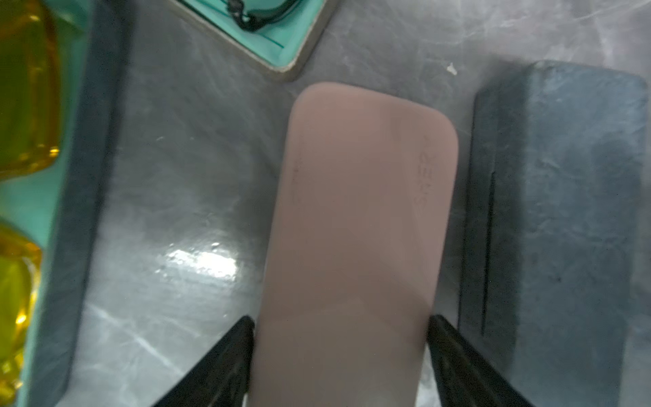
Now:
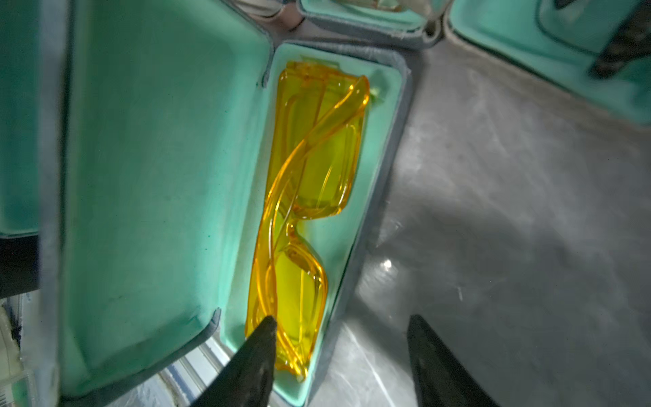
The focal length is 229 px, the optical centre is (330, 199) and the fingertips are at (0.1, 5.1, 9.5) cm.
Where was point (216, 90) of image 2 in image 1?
out of view
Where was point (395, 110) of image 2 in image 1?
[89, 35]
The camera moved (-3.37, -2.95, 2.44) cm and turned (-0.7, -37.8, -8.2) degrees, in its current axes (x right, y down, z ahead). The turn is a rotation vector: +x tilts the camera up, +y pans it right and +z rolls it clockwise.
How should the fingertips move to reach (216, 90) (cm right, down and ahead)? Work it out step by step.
Match in image 1: out of view, so can't triangulate
Estimated depth ~ 10.4 cm
Right of the camera ~ -5.2 cm
Down from the camera ~ -4.7 cm
Offset = (right, down, depth) - fingertips = (-5.2, -4.7, 10.4) - (0.1, 5.1, 9.5) = (-5.3, -9.8, 0.9) cm
Between the fingers? no
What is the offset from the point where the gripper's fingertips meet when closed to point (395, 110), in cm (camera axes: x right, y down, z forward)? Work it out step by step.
Match in image 1: (89, 35)
Lens distortion: small
Without the rotation = (89, 35) rotated by (0.7, 37.8, 8.2) degrees = (311, 64)
Shift in x = 311 - 395 = -84 px
Pixels from centre = 311 - 330 = -19 px
Depth = (focal length * move right - pixels from centre * move ahead) / shift = (229 * (-3.37) - (-19) * 2.44) / (-84) = (-771.73 - (-46.36)) / (-84) = -725.37 / (-84) = 8.6 cm
Right of the camera ~ 2.4 cm
Down from the camera ~ -3.2 cm
Offset = (right, down, depth) - fingertips = (2.4, -3.2, 8.6) - (0.1, 5.1, 9.5) = (2.3, -8.3, -0.9) cm
Between the fingers? no
